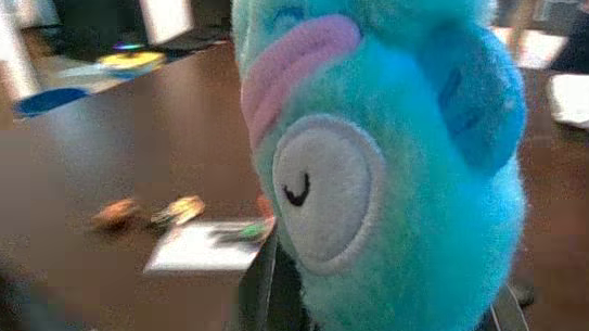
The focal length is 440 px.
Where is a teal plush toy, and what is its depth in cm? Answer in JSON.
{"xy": [384, 109], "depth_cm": 5.9}
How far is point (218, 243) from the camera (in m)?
0.387
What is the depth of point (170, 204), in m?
0.443
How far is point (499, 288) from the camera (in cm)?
6.4
